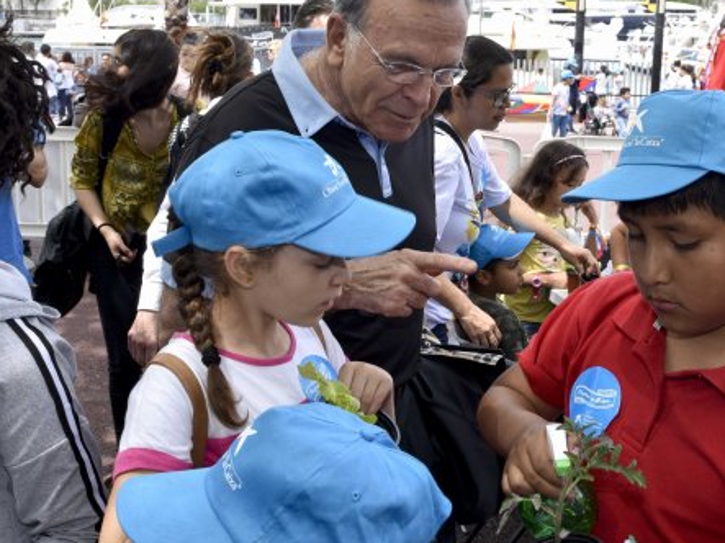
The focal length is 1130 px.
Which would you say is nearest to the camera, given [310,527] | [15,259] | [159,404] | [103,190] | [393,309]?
[310,527]

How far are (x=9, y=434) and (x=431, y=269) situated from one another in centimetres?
99

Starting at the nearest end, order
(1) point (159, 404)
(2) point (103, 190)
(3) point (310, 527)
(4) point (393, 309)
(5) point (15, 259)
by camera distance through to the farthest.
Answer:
(3) point (310, 527)
(1) point (159, 404)
(4) point (393, 309)
(5) point (15, 259)
(2) point (103, 190)

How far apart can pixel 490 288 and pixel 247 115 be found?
208 centimetres

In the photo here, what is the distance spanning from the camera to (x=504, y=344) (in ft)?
14.3

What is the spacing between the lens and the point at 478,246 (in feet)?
15.1

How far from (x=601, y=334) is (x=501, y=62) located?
10.2 feet

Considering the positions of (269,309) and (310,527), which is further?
(269,309)

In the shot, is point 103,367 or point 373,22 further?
point 103,367

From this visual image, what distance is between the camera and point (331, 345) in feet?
8.36

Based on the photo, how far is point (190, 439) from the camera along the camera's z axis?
6.85 ft

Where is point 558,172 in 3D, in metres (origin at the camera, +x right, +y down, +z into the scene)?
(1.10, -0.55, 6.35)

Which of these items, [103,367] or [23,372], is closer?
[23,372]

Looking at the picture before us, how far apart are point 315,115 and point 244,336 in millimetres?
826

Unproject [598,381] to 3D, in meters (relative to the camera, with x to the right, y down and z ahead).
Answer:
(0.47, 0.22, 2.27)

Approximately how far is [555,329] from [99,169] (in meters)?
3.29

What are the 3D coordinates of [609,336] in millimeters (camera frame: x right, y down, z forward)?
(507, 133, 2330)

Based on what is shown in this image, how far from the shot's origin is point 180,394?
2094 mm

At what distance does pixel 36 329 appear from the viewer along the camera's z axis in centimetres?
222

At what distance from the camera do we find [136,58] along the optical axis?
513 cm

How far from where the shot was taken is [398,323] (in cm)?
300

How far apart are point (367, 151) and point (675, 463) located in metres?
1.24

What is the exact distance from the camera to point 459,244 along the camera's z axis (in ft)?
14.1
